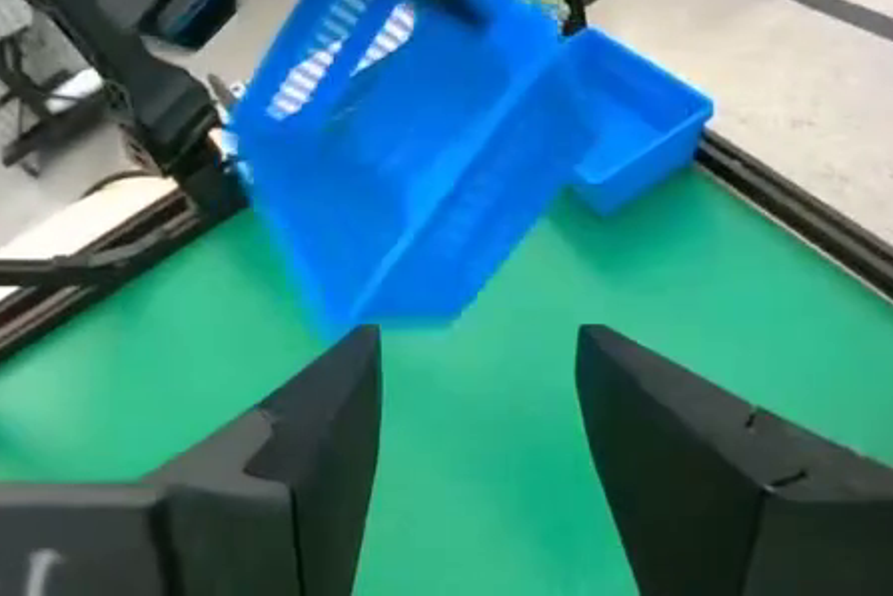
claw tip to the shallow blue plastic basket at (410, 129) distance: 7 in
